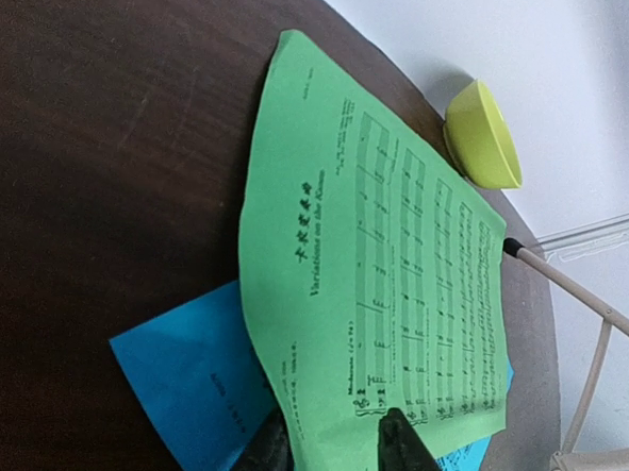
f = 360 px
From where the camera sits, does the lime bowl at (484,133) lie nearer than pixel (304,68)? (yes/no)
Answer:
No
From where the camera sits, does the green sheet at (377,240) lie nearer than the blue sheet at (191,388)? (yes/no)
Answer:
No
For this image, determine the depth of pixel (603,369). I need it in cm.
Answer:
57 centimeters
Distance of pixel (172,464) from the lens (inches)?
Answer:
3 inches
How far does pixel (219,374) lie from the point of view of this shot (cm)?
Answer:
10 centimeters
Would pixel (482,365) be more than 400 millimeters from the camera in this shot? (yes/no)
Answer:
No
